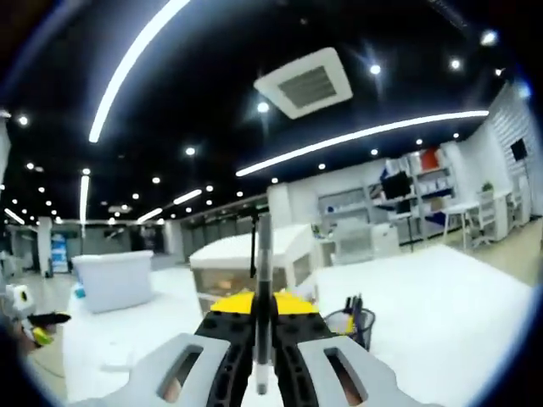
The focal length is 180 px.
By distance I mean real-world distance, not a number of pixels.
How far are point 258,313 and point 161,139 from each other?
10.890 feet

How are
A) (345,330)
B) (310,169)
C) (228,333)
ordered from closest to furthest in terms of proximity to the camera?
(228,333) < (345,330) < (310,169)

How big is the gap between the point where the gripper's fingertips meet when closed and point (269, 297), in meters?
0.03

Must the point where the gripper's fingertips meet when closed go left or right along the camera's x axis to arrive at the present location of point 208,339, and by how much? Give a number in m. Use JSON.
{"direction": "left", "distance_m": 0.035}

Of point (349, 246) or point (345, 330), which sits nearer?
point (345, 330)

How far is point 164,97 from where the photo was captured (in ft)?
5.53

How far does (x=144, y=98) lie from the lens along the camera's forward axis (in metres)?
1.57

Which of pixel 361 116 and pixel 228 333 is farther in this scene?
pixel 361 116

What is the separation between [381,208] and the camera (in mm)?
4062

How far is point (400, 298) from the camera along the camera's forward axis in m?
0.36

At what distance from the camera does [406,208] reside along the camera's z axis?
7.250 ft

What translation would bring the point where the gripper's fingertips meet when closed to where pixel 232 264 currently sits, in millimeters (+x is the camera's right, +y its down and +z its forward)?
(-71, 36, 163)

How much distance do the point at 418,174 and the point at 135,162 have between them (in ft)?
22.01

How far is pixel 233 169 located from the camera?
4.32 meters

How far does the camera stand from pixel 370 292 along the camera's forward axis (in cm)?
47.9

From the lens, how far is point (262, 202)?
5.79 m

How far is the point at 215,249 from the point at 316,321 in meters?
0.32

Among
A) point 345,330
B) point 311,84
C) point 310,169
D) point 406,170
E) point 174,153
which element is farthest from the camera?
point 310,169

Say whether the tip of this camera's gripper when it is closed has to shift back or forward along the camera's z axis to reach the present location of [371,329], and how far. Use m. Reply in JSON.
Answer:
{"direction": "forward", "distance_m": 0.065}

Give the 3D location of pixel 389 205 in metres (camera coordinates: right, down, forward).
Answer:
(3.195, -0.122, 3.930)

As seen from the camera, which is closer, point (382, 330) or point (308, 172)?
point (382, 330)

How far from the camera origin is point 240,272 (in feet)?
0.92

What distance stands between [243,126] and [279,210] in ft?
10.75

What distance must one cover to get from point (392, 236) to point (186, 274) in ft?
8.34

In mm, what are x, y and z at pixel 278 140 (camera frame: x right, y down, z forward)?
(225, -1363, 3310)

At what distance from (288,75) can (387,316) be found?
6.536 ft

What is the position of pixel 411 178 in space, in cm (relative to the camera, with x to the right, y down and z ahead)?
(370.7, -82.0, 347.7)
